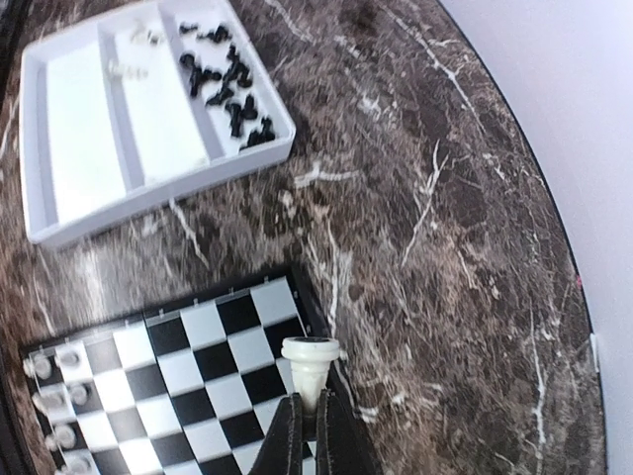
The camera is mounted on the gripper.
### How far into the scene is point (441, 333), counting from the camera?
a: 1.122 meters
b: 0.171 meters
c: 0.320 meters
d: 0.600 meters
c

### What's the depth to point (402, 444)?
a: 0.283 meters
b: 0.423 meters
c: 0.127 meters
d: 0.190 meters
a

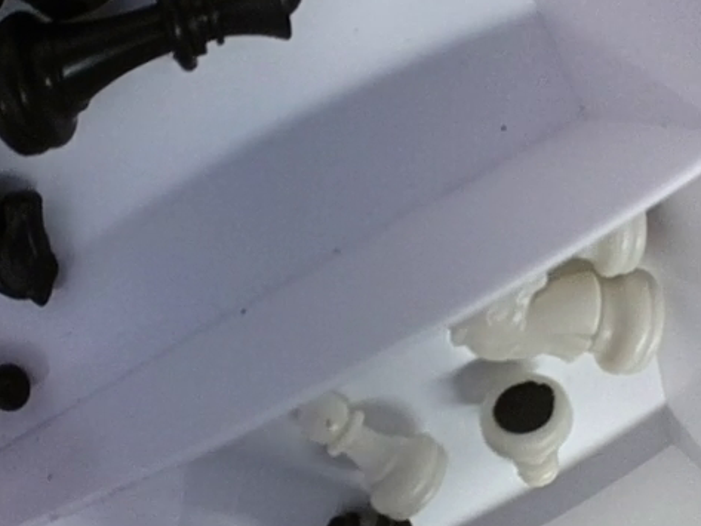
### How far into the scene is point (239, 501), counting from the camera?
a: 0.131 meters
b: 0.088 meters
c: 0.196 meters
d: 0.294 meters
b

### What's the depth to point (512, 329)?
a: 0.075 meters
b: 0.204 meters
c: 0.045 meters
d: 0.124 meters
a

